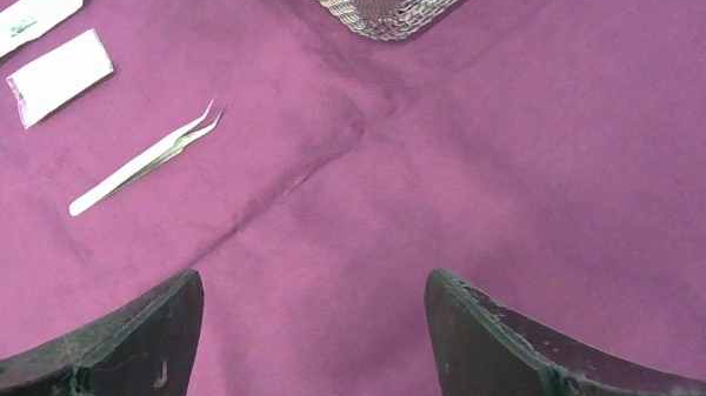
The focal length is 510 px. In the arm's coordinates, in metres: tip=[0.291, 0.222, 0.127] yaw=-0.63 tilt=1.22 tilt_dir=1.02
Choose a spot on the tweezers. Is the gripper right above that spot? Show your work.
Tweezers: at (184, 135)
Where the gripper would land: (366, 327)
Error right in the picture ≈ -0.109 m
Error up in the picture ≈ 0.121 m
Picture right, in the arm's axes = (cos(yaw), sin(yaw)) = (cos(-0.63), sin(-0.63)) = (0.808, -0.589)
Picture up, in the arm's axes = (-sin(yaw), cos(yaw)) = (0.589, 0.808)
Move = error right · picture right + error up · picture up = -0.109 · (0.808, -0.589) + 0.121 · (0.589, 0.808) = (-0.017, 0.162) m
New position = tip + move = (0.291, 0.222) + (-0.017, 0.162) = (0.274, 0.384) m
Distance to move = √((-0.017)² + 0.162²) = 0.163 m
Lined up (within 0.02 m)? 0.163 ≥ 0.02, so no
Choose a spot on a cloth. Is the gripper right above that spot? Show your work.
Cloth: at (551, 149)
Where the gripper would land: (366, 327)
Error right in the picture ≈ 0.100 m
Error up in the picture ≈ 0.088 m
Picture right, in the arm's axes = (cos(yaw), sin(yaw)) = (cos(-0.63), sin(-0.63)) = (0.808, -0.589)
Picture up, in the arm's axes = (-sin(yaw), cos(yaw)) = (0.589, 0.808)
Move = error right · picture right + error up · picture up = 0.100 · (0.808, -0.589) + 0.088 · (0.589, 0.808) = (0.133, 0.012) m
New position = tip + move = (0.291, 0.222) + (0.133, 0.012) = (0.424, 0.234) m
Distance to move = √(0.133² + 0.012²) = 0.134 m
Lined up (within 0.02 m)? 0.134 ≥ 0.02, so no
